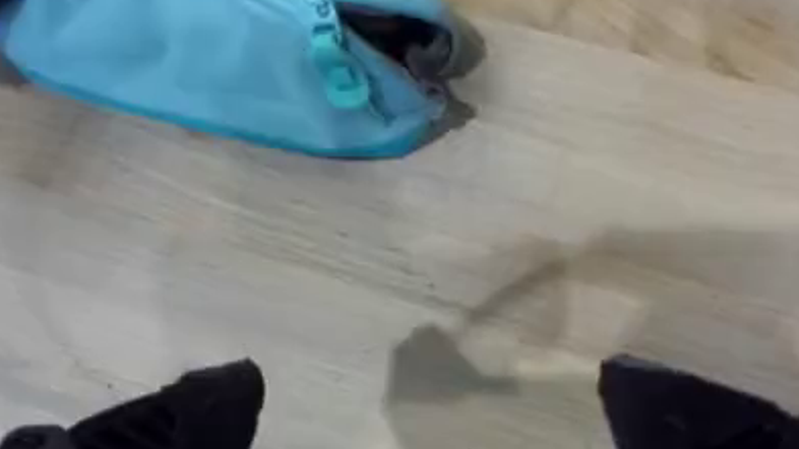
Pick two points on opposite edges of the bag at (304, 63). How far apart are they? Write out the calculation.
Real span ≈ 20.8 cm
Edges: (15, 63), (464, 63)
Span in pixels = 464 - 15 = 449 px
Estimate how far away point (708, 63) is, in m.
0.326
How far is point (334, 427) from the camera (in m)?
0.368
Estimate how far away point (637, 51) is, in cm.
33.1
